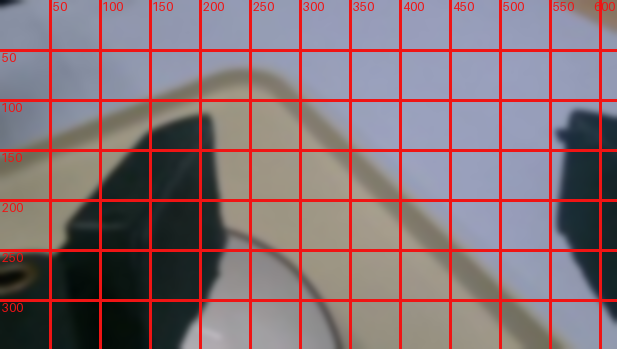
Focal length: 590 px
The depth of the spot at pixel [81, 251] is 6.8 centimetres.
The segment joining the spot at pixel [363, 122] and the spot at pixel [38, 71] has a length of 21.0 centimetres.
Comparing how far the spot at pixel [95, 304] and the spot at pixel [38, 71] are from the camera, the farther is the spot at pixel [38, 71].
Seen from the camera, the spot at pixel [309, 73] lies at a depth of 36.9 centimetres.
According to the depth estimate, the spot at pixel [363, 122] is 33.5 centimetres from the camera.
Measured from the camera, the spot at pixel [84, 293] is 7.0 centimetres away.
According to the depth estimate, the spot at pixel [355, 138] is 32.6 centimetres from the camera.
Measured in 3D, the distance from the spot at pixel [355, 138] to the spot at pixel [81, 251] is 26.4 centimetres.
